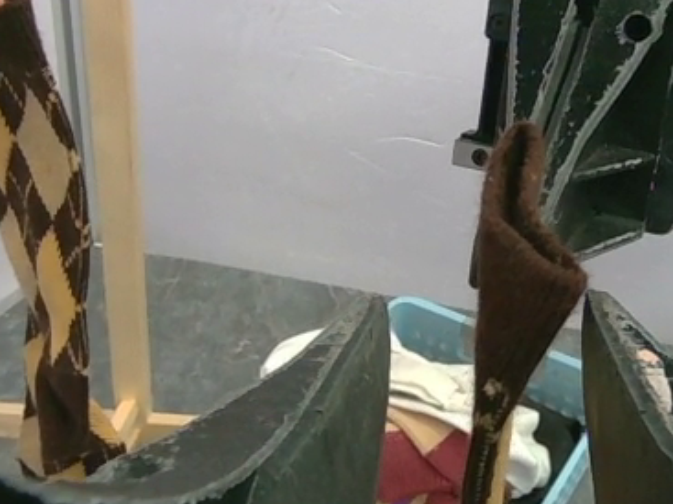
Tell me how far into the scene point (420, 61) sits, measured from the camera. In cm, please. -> It's about 78.1 centimetres away.
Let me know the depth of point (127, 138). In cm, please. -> It's 54.3 centimetres away.
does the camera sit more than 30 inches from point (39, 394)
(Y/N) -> N.
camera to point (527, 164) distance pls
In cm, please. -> Roughly 14.9 centimetres.
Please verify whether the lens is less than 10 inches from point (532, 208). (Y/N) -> Y.
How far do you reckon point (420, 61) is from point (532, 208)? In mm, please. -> ~667 millimetres
